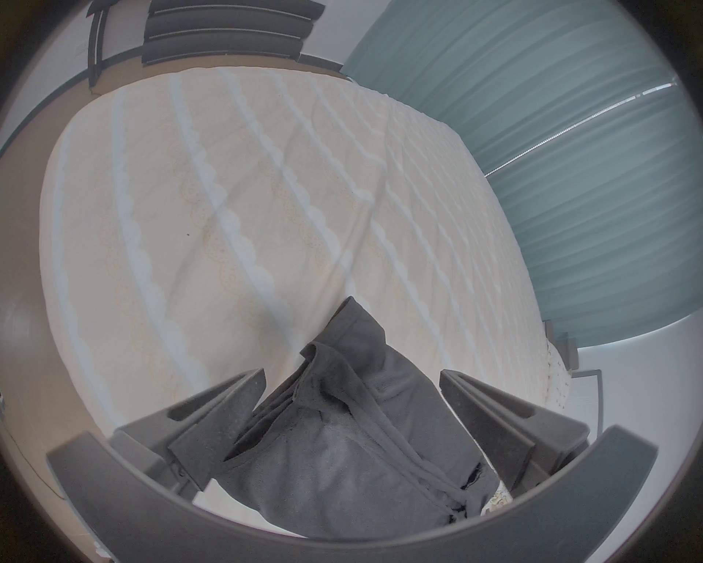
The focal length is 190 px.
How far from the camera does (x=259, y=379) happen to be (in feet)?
0.285

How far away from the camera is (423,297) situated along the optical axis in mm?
239

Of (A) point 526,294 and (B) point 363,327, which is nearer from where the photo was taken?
(B) point 363,327

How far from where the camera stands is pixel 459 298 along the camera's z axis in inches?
11.48

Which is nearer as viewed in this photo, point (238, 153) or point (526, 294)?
point (238, 153)

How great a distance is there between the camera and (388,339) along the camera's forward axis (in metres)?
0.193

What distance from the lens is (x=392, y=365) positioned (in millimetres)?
170

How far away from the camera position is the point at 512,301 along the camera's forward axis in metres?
0.492

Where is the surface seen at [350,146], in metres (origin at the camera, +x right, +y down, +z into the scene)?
(0.000, -0.205, 0.251)

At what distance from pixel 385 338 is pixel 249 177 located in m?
0.205

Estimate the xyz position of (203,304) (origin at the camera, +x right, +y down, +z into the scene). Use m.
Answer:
(-0.104, 0.016, 0.114)

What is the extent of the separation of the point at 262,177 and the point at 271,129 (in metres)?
0.084

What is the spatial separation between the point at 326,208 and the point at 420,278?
0.148 m

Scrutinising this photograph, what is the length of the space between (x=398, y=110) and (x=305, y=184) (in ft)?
1.619

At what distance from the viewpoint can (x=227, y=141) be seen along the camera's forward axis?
14.8 cm

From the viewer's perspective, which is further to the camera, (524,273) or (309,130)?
(524,273)

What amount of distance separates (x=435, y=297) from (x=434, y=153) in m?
0.443

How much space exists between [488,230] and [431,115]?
1.274 m

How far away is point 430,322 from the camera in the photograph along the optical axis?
236 mm

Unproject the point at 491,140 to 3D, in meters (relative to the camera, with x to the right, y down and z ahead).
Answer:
(0.960, -0.958, 0.912)

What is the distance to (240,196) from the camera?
0.146m

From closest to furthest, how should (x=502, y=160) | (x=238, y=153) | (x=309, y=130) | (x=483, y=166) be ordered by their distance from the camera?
1. (x=238, y=153)
2. (x=309, y=130)
3. (x=502, y=160)
4. (x=483, y=166)

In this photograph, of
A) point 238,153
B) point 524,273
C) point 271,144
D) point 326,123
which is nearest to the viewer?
point 238,153
